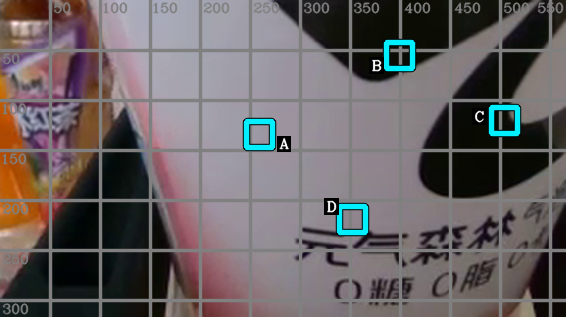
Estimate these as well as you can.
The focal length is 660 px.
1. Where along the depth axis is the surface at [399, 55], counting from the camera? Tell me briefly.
5.6 cm from the camera.
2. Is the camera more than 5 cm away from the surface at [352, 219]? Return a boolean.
true
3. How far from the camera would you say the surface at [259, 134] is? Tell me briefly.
It's about 6.3 cm away.
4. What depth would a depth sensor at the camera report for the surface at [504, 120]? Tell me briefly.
About 6.2 cm.
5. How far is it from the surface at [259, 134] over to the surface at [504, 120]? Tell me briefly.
~2.3 cm
